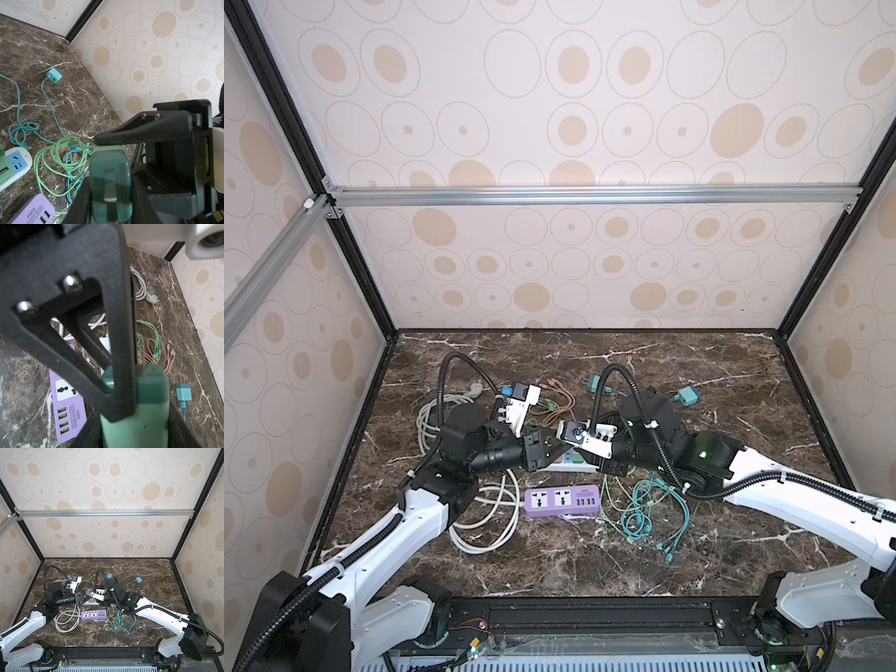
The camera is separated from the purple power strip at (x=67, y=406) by 25cm.
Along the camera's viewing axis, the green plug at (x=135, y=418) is 7cm out.
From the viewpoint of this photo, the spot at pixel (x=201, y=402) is 38cm away.
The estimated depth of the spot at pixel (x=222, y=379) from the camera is 45cm.
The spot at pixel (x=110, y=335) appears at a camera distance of 6cm.
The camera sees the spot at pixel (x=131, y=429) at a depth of 7cm.
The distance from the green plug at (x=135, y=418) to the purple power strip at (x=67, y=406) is 22cm.
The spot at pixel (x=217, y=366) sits 46cm from the camera.
